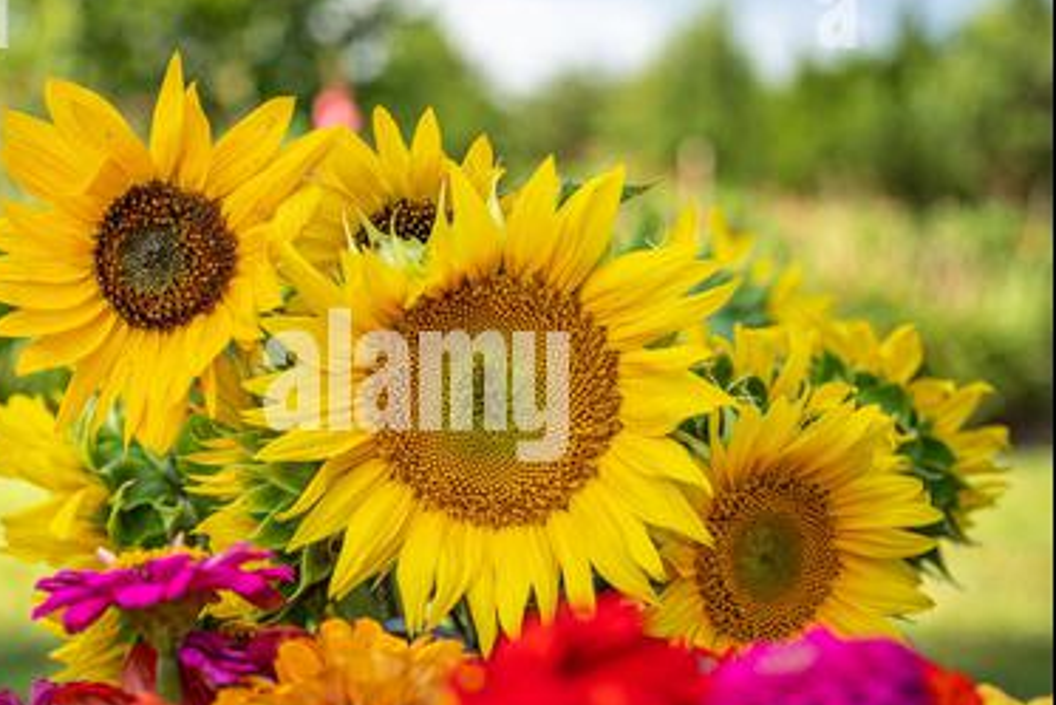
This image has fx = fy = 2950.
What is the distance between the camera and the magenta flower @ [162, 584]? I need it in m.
0.914 meters.
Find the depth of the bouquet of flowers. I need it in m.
0.988 meters.
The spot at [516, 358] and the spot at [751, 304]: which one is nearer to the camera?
The spot at [516, 358].
